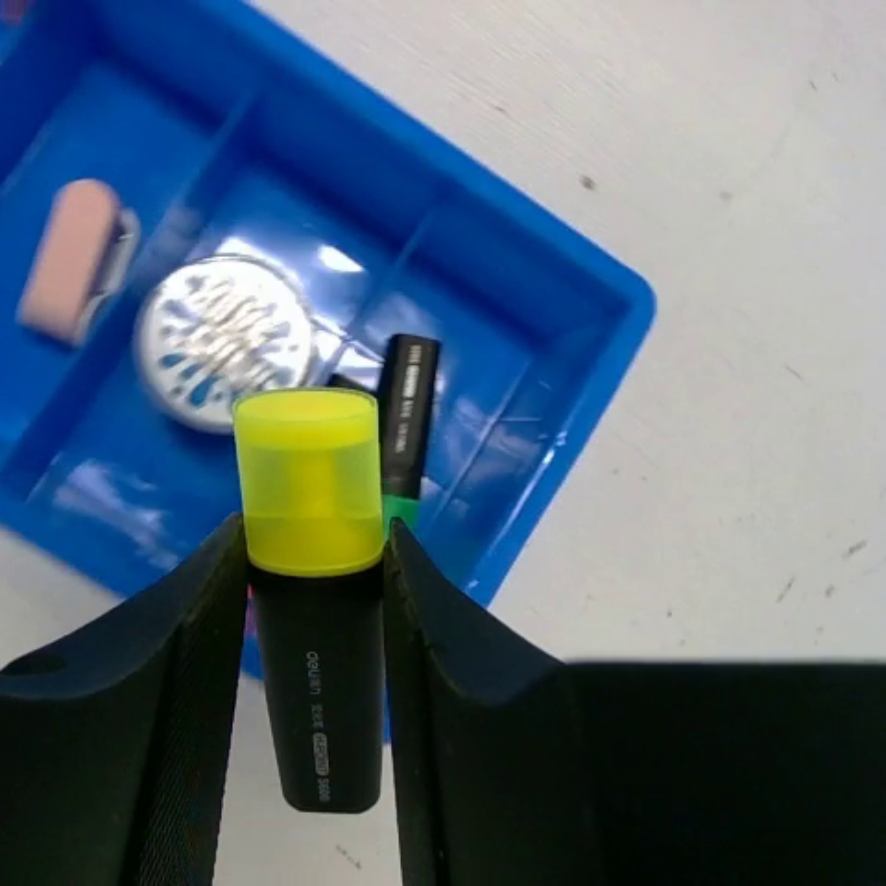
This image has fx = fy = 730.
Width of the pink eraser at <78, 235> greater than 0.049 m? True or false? false
